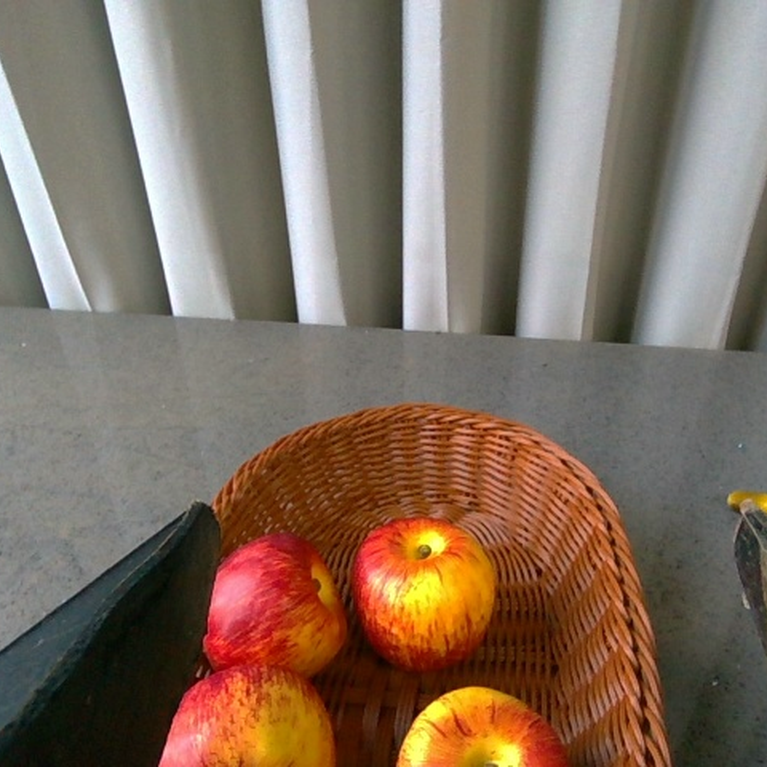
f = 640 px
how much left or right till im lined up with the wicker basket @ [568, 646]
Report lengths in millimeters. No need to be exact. right by 70 mm
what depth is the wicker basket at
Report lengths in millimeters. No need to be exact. 324 mm
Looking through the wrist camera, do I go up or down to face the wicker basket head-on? down
